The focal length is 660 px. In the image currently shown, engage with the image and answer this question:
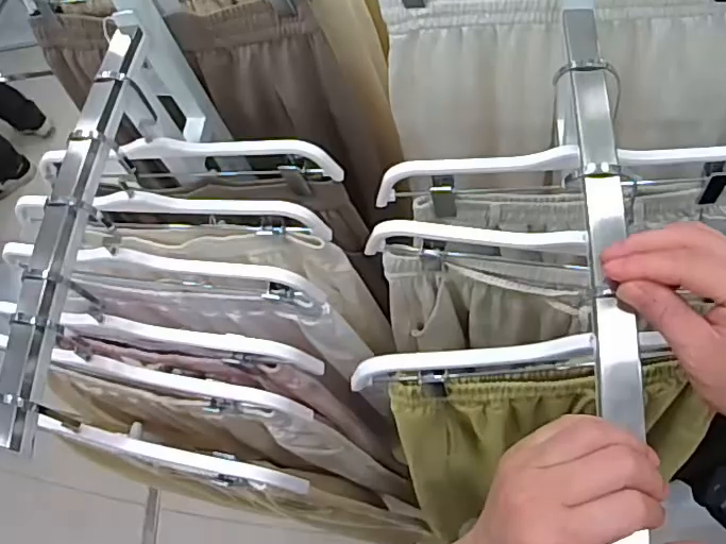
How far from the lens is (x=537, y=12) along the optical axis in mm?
524

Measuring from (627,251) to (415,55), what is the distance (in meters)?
0.328

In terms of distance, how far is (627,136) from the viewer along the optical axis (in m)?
0.651

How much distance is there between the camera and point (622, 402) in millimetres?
333

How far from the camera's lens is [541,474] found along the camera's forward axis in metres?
0.298

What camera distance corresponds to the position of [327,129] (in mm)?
710

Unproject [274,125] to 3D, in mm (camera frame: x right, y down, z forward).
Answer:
(-100, -161, 713)

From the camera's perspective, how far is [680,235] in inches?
13.39

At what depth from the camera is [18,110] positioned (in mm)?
2134

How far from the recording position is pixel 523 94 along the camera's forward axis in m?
0.620

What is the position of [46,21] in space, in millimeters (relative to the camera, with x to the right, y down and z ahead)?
(-373, -271, 648)

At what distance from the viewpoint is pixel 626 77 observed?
0.572m

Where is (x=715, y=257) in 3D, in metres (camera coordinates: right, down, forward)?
(0.193, -0.003, 0.323)
